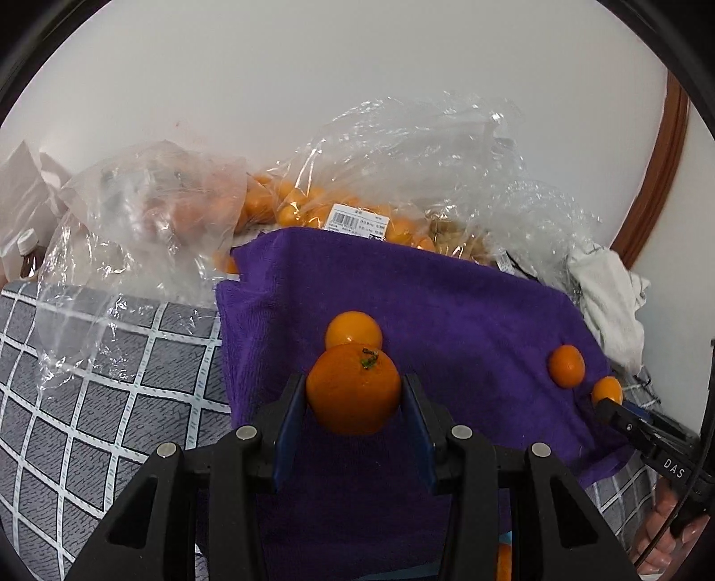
**Give the depth of the spot at 562,355 relative to the camera. (in mm) A rough figure will do. Leave out the unit.**
192

**Based on this photo, what's the distance between the spot at 291,384 and the spot at 562,355? (in mm) A rough figure will do. Leave out the unit.**
231

**Estimate depth: the spot at 572,376. (in mm) A rough figure will do. Leave out the unit.**
181

**Does the camera see the spot at 460,222 from a shorter distance than the spot at 291,384?**
No

**Find the distance between the spot at 288,100 and the camera. (in mm) A rough figure will do. Leave out the unit.**
242

**What distance separates the spot at 350,217 from the camera? (in mm) A rough figure will do. Leave out the unit.**
255

**Estimate the distance that separates the spot at 350,217 and the spot at 460,222. (in mm) A rough figure will do. Leave out the unit.**
132

